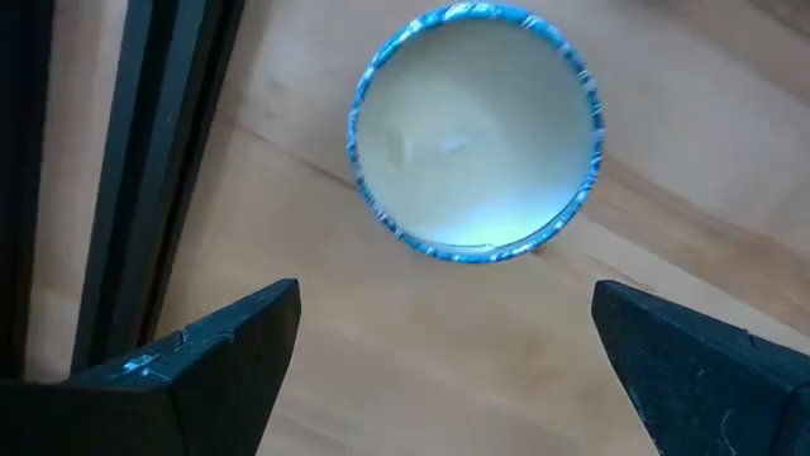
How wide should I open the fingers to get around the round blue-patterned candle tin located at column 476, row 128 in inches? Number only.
2.3

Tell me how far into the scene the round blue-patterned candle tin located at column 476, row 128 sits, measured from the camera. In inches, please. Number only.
3.7

